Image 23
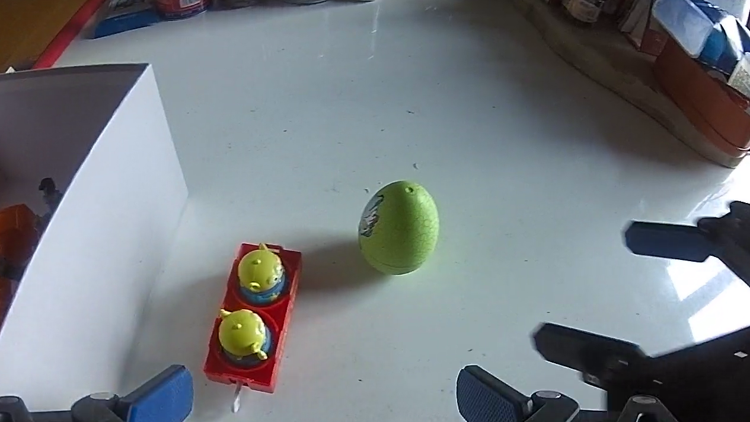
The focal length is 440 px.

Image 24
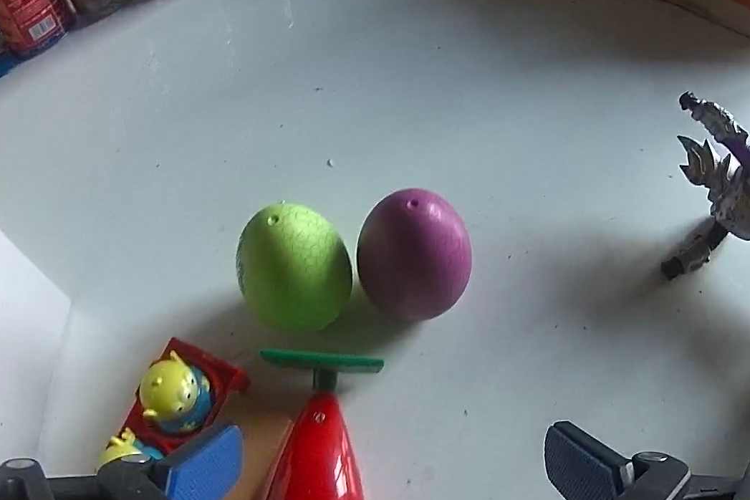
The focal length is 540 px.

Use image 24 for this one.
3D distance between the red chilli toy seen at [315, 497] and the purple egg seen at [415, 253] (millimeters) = 93
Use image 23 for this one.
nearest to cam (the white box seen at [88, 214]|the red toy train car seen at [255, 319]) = white box
